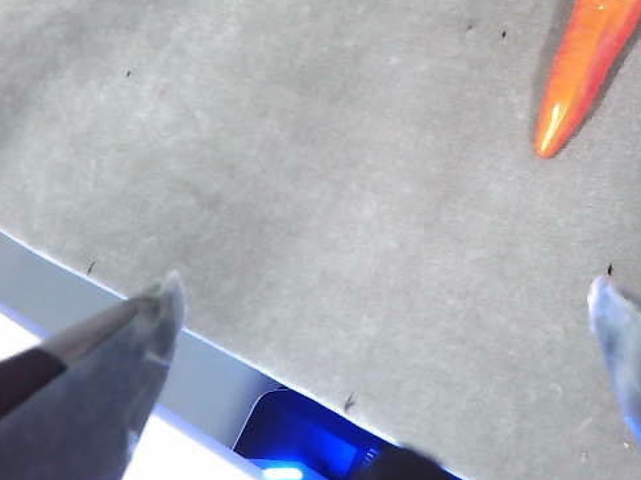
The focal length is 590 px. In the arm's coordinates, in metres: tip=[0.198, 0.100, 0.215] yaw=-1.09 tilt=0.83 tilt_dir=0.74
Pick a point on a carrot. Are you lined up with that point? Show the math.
Carrot: at (592, 37)
Spot straight below the gripper: (494, 385)
Offset right in the picture ≈ 0.072 m
Offset up in the picture ≈ 0.181 m
Picture right, in the arm's axes = (cos(yaw), sin(yaw)) = (cos(-1.09), sin(-1.09)) = (0.462, -0.887)
Picture up, in the arm's axes = (-sin(yaw), cos(yaw)) = (0.887, 0.462)
Move = offset right × picture right + offset up × picture up = 0.072 × (0.462, -0.887) + 0.181 × (0.887, 0.462) = (0.194, 0.020) m
Target = tip + move = (0.198, 0.100) + (0.194, 0.020) = (0.392, 0.120) m
Distance to move = √(0.194² + 0.020²) = 0.195 m
Lined up (within 0.02 m)? 0.195 ≥ 0.02, so no
